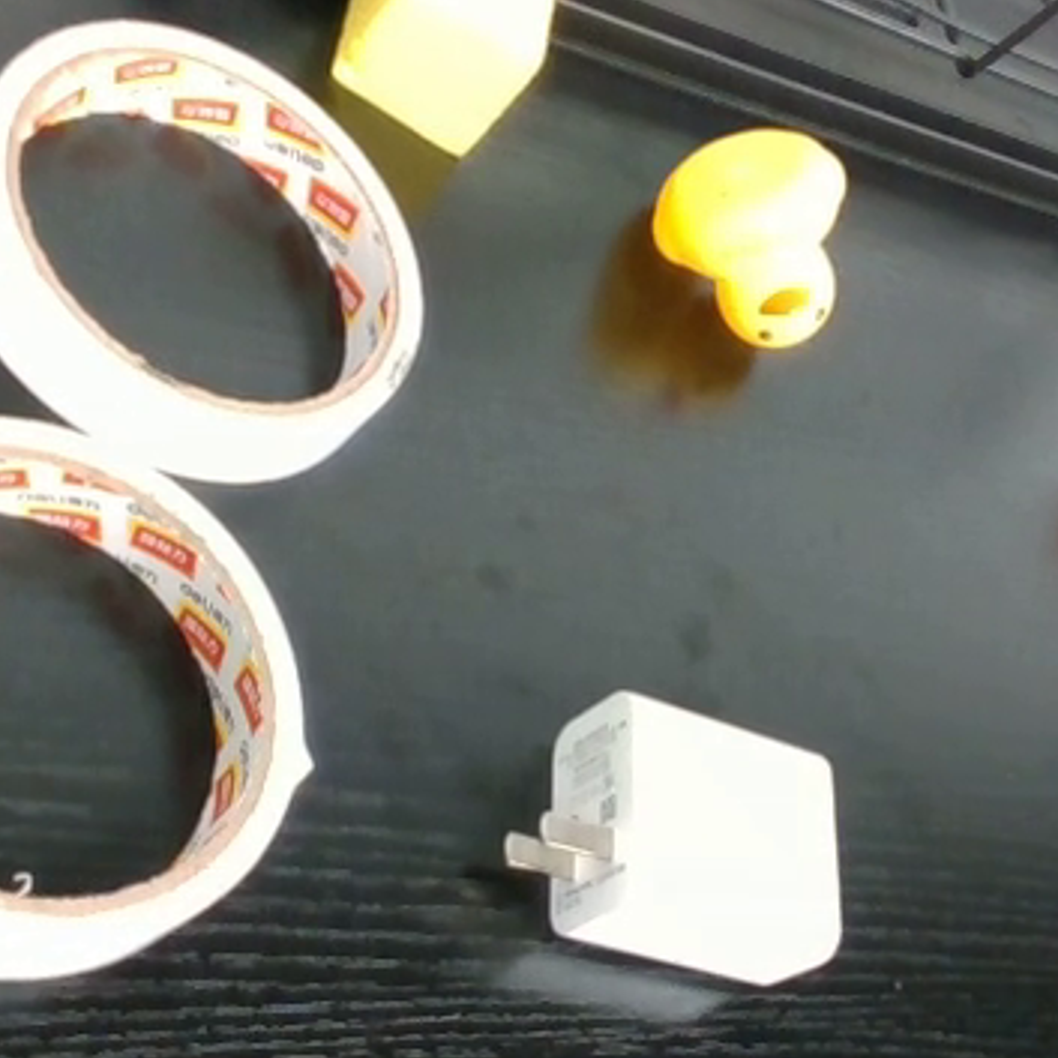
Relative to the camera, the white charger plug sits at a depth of 0.353 m.
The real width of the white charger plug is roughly 0.062 m.
